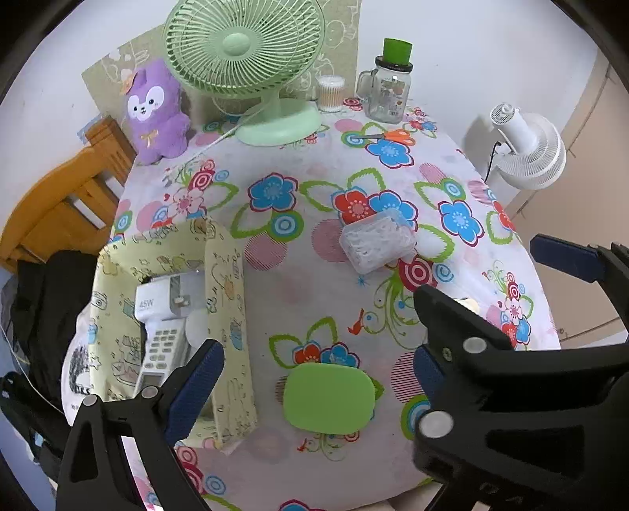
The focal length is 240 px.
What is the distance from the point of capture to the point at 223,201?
336mm

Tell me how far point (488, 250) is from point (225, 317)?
35.9 centimetres

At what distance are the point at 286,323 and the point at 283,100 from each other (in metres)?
0.46

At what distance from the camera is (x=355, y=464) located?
199mm

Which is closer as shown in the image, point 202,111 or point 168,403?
point 168,403

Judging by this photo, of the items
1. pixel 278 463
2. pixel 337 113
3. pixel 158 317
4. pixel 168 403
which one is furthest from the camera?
pixel 337 113

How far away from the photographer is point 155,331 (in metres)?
0.23

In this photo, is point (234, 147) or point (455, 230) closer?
point (455, 230)

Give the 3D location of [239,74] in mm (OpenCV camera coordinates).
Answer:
(-103, -265, 225)

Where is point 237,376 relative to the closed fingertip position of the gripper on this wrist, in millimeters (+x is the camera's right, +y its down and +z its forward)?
(-69, 53, 58)

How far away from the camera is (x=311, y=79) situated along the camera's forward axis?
0.42 metres

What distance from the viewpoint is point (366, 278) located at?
28.4 centimetres

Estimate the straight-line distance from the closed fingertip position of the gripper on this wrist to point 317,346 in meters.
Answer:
0.13

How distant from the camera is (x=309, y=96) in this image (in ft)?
1.49

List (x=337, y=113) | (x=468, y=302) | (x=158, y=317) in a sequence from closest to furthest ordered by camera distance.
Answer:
(x=158, y=317)
(x=468, y=302)
(x=337, y=113)

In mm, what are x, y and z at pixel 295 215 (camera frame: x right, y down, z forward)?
(-30, -81, 322)

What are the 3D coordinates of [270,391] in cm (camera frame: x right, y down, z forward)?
(-5.0, 12.5, 23.4)

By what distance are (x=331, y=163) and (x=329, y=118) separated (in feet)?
0.50

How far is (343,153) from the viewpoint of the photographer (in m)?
0.38

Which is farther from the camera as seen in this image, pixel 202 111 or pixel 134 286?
pixel 202 111

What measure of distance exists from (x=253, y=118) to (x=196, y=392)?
1.562ft

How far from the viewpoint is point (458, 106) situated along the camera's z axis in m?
0.52

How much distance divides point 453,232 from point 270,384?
315mm

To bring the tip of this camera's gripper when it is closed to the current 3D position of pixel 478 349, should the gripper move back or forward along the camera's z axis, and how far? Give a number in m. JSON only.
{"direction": "back", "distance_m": 0.076}

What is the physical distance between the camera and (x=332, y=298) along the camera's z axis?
0.28 metres

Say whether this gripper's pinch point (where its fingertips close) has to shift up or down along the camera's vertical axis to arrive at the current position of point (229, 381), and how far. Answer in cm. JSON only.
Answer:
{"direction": "down", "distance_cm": 4.8}

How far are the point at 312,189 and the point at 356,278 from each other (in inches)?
5.91
